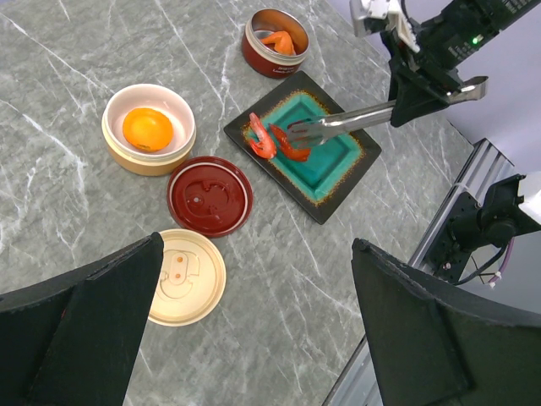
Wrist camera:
<question>How wide is the red lid seen at (209, 192), for grasping purposes (centimeters)? Just the number.</question>
<answer>11.7</answer>
<question>I want to know how far the red lid seen at (209, 192) is from the camera. Use centimeters. Just the number.</question>
<answer>46.7</answer>
<question>In this picture, how far from the camera is the teal tray seen at (319, 182) (centimeters)? Just the number.</question>
<answer>53.3</answer>
